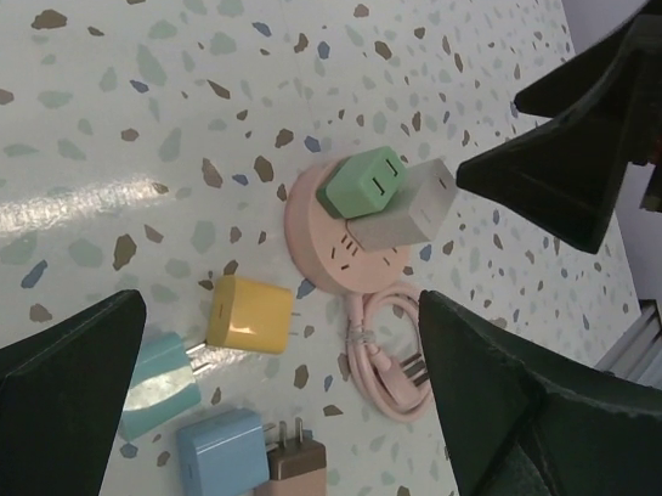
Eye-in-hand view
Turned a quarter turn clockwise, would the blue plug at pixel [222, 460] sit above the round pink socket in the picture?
Yes.
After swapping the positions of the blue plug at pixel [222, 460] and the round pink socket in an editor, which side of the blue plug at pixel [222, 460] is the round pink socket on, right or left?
Left.
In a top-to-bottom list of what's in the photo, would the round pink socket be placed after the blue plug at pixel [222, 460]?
No.
